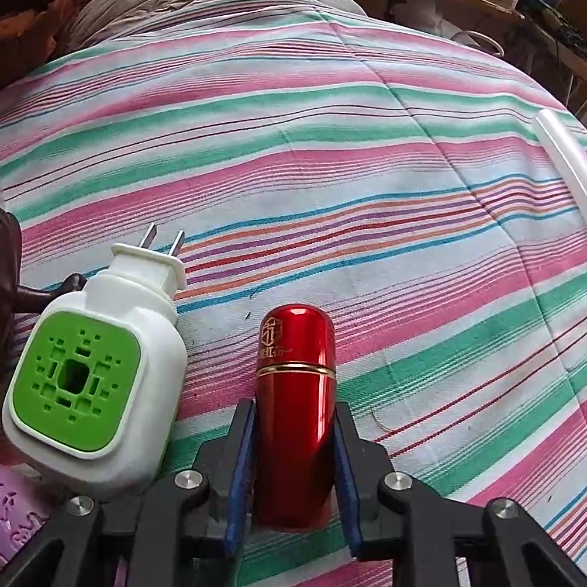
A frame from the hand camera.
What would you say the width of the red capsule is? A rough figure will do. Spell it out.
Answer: twenty-three millimetres
